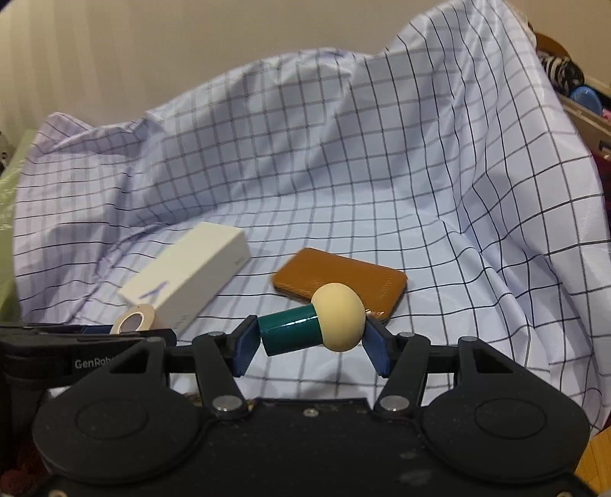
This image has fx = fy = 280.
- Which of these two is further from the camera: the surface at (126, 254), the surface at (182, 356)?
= surface at (126, 254)
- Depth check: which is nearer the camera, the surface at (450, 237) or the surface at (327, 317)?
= surface at (327, 317)
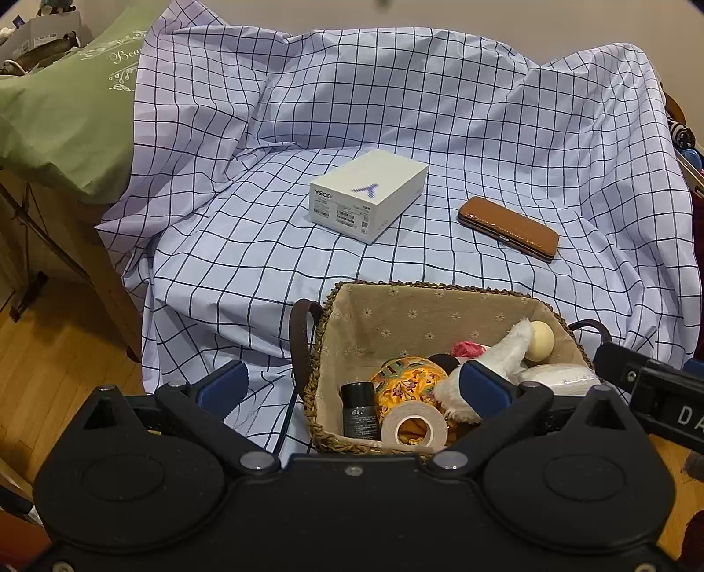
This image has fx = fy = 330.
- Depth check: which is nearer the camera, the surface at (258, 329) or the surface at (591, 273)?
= surface at (258, 329)
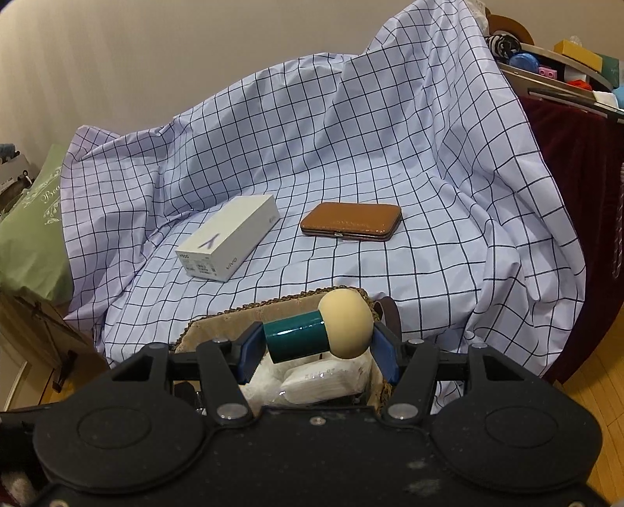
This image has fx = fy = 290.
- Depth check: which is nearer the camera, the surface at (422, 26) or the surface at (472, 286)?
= surface at (472, 286)
